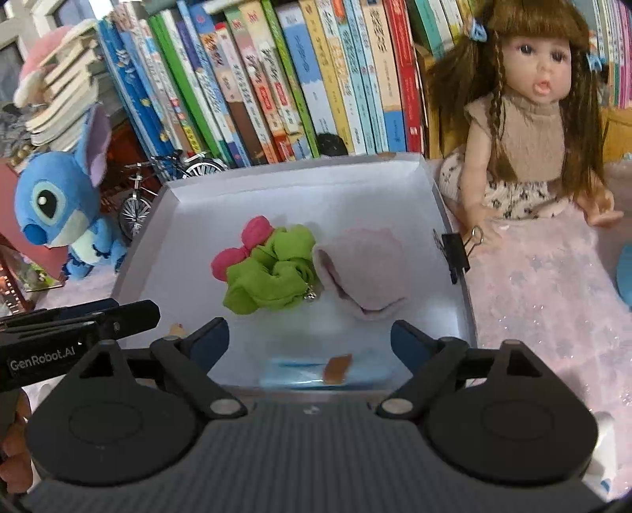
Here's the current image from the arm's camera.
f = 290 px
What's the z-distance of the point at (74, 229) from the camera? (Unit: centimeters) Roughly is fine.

27 centimetres.

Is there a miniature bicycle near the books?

Yes, there is.

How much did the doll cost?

The photo doesn't show what the doll cost, so I can't tell.

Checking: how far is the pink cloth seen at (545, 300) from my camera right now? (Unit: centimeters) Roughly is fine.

17 centimetres.

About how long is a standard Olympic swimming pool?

About 50 metres

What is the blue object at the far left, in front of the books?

A blue plush toy with big ears

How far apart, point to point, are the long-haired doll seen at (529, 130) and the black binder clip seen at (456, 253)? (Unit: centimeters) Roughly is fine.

13 centimetres.

